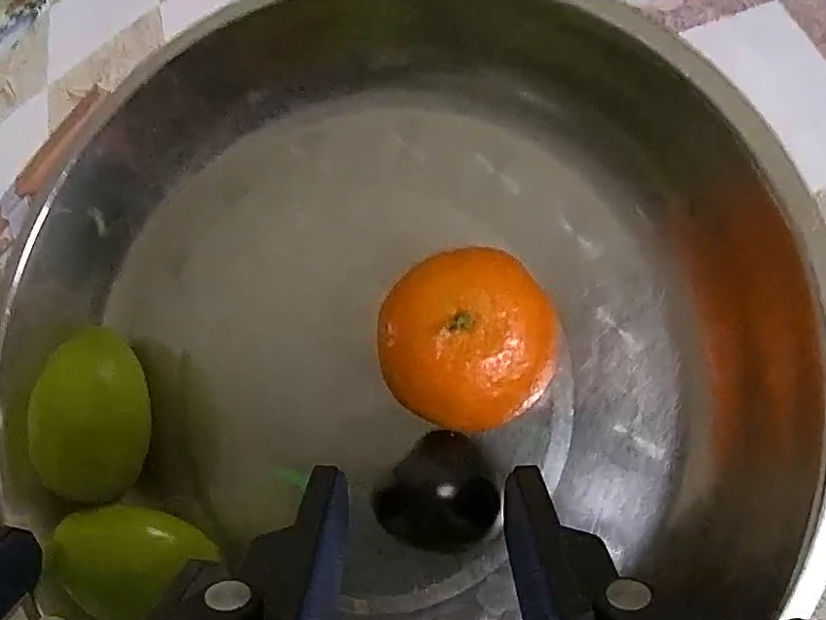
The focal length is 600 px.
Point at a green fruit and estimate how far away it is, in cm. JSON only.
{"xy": [90, 406], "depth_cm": 14.5}
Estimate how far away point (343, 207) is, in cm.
16.7
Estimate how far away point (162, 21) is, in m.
0.206
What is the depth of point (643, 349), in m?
0.140
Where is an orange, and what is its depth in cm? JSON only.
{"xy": [469, 331], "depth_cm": 11.7}
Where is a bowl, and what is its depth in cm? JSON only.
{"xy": [361, 119], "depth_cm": 16.9}
